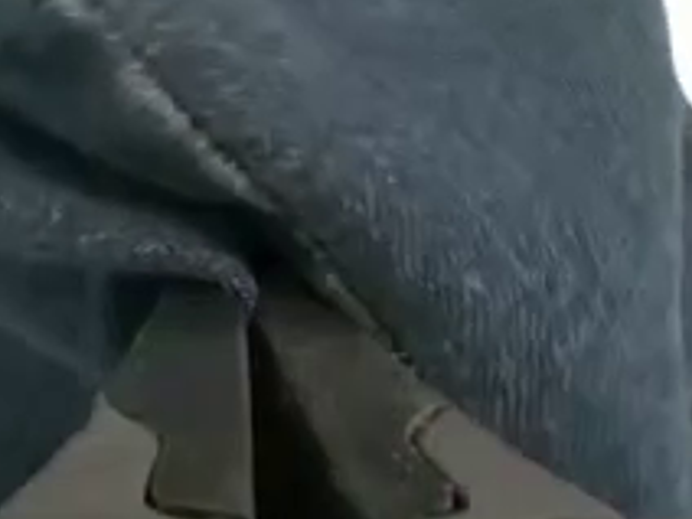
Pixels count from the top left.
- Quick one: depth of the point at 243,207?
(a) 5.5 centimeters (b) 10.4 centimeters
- (b) 10.4 centimeters
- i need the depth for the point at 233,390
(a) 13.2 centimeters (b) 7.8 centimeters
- (b) 7.8 centimeters
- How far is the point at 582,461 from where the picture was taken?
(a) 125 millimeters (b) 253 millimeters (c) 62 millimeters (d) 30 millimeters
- (a) 125 millimeters
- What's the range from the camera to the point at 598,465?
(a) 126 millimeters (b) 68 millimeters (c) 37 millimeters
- (a) 126 millimeters
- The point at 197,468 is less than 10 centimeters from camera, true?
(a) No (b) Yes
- (b) Yes
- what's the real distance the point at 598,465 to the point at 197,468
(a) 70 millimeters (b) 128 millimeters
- (a) 70 millimeters
